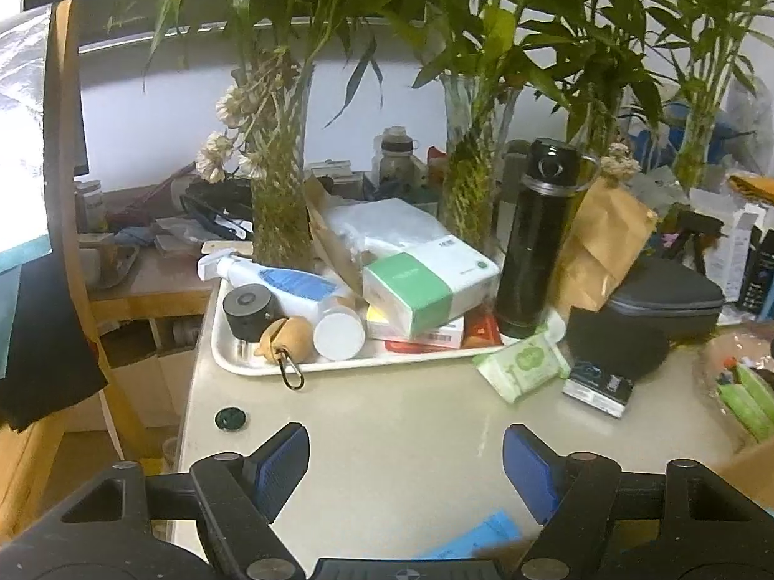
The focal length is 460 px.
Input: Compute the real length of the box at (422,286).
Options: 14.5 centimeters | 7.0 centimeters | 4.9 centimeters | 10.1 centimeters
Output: 14.5 centimeters
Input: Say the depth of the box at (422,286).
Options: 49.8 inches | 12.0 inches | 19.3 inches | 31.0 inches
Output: 19.3 inches
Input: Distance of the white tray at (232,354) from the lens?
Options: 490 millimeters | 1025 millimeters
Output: 490 millimeters
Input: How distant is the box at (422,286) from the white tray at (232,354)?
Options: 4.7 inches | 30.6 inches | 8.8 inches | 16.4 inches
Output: 8.8 inches
